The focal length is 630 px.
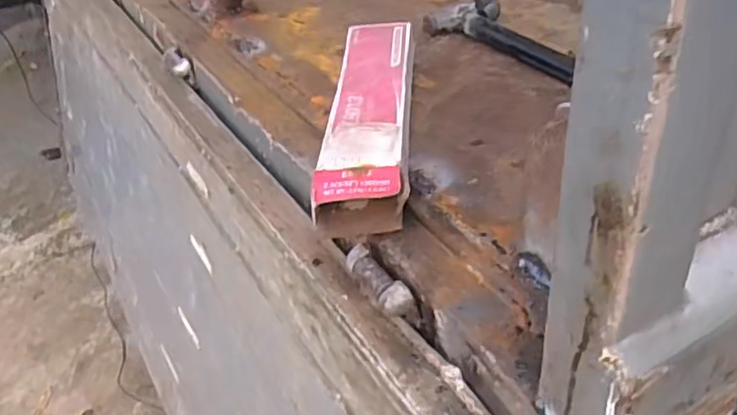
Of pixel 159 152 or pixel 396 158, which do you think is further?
pixel 159 152

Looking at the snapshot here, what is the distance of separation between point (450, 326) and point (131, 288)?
3.750ft

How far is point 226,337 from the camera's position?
869mm

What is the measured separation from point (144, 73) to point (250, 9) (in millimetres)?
190

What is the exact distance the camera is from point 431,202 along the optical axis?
544 millimetres

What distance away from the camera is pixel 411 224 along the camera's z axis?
552 millimetres

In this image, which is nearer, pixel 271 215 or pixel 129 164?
pixel 271 215

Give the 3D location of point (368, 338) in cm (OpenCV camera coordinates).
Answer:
(0.0, 10.5, 51.0)

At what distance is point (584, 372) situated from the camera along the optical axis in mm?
330

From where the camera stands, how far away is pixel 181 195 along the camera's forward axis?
91.2 cm

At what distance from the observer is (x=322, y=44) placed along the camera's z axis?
83.2cm

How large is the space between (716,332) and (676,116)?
11.4 centimetres

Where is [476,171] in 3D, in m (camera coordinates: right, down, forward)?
(0.096, -0.032, 0.565)

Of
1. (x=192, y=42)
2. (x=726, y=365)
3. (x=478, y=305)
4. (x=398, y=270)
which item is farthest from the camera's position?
(x=192, y=42)

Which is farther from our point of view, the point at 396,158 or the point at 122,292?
the point at 122,292

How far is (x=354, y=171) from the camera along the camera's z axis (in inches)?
20.70

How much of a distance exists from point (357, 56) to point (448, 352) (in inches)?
13.61

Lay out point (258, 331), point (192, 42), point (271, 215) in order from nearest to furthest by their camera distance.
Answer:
point (271, 215), point (258, 331), point (192, 42)

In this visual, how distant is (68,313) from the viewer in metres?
2.053

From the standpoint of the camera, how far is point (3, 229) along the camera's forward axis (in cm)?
243.3

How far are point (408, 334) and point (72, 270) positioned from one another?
197.7cm

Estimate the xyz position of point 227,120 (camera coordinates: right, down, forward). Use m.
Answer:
(-0.180, -0.111, 0.808)

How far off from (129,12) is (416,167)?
2.575 ft
